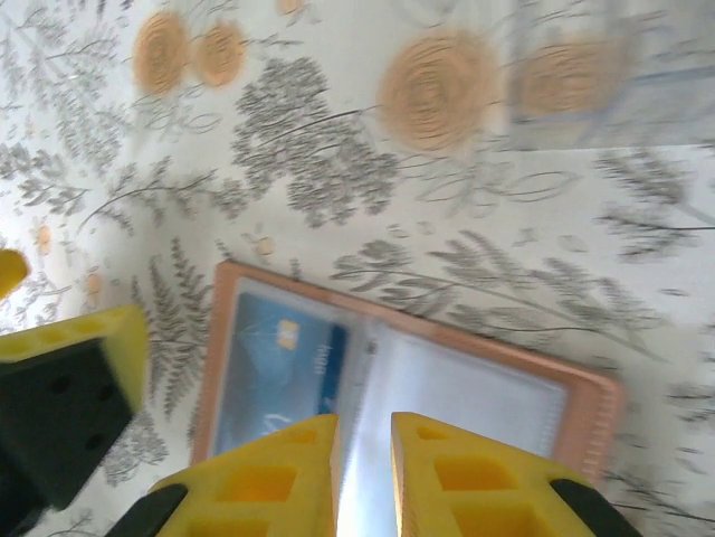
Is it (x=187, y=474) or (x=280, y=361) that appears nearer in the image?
(x=187, y=474)

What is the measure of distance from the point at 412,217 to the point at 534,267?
0.045 m

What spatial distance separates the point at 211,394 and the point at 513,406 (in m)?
0.130

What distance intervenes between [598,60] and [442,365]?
0.107 metres

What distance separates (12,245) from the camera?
0.939ft

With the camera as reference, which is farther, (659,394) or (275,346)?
(275,346)

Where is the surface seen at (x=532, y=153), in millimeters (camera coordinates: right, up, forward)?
(54, 36, 138)

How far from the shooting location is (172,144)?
0.699 feet

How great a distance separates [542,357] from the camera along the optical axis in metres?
0.138

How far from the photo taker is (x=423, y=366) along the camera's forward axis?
0.509ft

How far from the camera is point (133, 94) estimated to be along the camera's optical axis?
0.740 ft

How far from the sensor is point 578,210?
0.132 meters

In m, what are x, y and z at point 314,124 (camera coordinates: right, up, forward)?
(-0.019, 0.057, 0.175)

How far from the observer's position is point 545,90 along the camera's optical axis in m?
0.135

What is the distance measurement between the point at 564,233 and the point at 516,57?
58mm

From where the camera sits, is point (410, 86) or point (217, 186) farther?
point (217, 186)

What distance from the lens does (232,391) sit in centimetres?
18.7
